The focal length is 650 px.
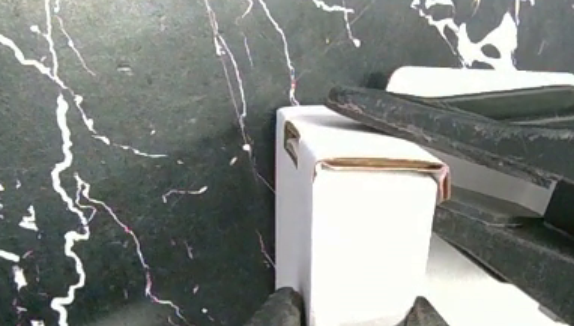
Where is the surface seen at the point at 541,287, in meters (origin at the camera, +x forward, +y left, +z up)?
(0.134, -0.055, -0.027)

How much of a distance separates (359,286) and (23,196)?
9.3cm

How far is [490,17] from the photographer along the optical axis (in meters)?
0.226

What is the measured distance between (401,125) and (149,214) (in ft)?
0.257

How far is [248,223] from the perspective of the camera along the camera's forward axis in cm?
19.9

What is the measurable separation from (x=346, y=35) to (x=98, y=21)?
0.236ft

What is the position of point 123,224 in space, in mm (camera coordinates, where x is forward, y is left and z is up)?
(183, 44, -17)

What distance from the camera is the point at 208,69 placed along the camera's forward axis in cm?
18.6

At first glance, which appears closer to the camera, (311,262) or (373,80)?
(311,262)

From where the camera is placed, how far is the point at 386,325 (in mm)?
129

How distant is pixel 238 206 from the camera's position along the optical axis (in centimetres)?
19.7

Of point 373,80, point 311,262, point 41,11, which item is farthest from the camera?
point 373,80

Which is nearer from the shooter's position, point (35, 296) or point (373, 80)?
point (35, 296)

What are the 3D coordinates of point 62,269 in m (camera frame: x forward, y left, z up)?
(0.178, 0.059, -0.029)

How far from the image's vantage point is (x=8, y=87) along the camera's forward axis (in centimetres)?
16.5

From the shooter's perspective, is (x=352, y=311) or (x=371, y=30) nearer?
(x=352, y=311)

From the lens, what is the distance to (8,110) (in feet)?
0.546

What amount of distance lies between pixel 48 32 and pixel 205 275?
0.257 feet

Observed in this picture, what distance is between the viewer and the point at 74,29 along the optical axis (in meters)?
0.169

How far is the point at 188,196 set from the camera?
0.190 m

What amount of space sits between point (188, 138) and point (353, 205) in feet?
0.252

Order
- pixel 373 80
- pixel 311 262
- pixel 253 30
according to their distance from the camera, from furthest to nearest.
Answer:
pixel 373 80 > pixel 253 30 > pixel 311 262

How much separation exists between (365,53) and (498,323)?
120mm
